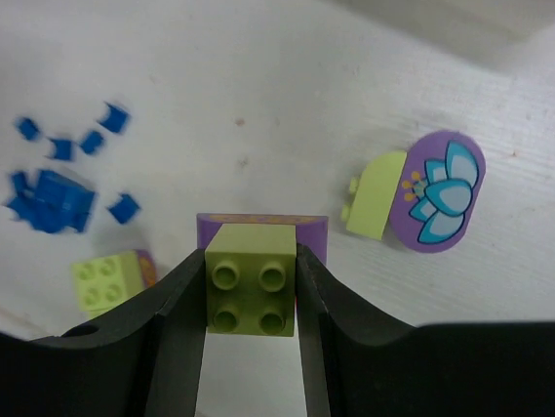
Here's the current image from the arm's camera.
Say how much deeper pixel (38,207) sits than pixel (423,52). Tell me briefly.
Approximately 5.1 centimetres.
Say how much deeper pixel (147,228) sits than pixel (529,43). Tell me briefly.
Approximately 5.7 centimetres.
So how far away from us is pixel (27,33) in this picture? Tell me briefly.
Maybe 28.0 centimetres.
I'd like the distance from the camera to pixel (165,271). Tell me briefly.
It's roughly 26.7 centimetres from the lens.
